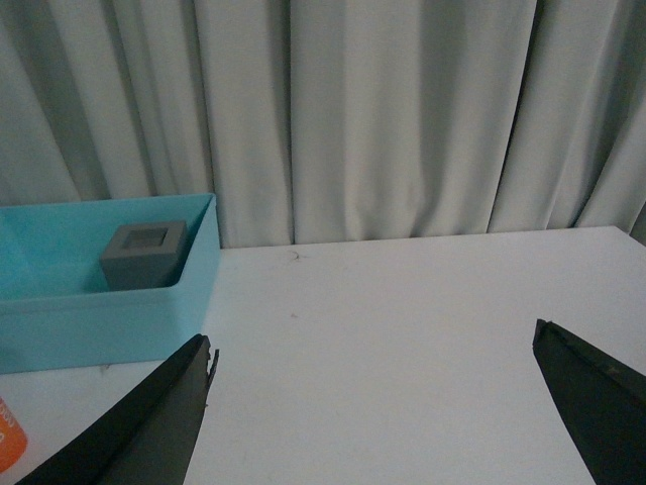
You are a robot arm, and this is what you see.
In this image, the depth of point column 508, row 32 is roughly 490 millimetres.
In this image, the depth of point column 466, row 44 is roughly 501 millimetres.
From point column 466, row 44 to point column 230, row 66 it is 298 millimetres.
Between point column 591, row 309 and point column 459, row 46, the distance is 377 millimetres.
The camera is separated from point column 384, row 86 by 538 millimetres.
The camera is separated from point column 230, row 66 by 504 millimetres.
